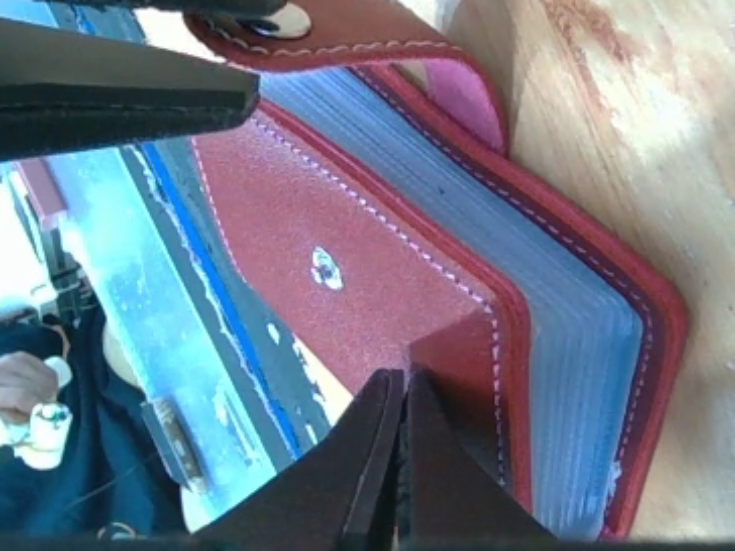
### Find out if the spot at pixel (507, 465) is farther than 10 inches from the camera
No

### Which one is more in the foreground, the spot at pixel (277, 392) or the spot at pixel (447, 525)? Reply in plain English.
Closer: the spot at pixel (447, 525)

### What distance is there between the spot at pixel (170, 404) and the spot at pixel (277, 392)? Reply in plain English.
I get 12.8 inches.

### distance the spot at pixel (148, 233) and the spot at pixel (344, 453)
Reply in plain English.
I'd say 14.5 inches.

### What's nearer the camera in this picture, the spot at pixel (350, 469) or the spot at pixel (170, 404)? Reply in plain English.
The spot at pixel (350, 469) is nearer the lens.

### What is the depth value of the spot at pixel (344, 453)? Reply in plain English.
I'd estimate 4.1 inches.

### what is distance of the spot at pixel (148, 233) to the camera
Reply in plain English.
About 17.8 inches from the camera.

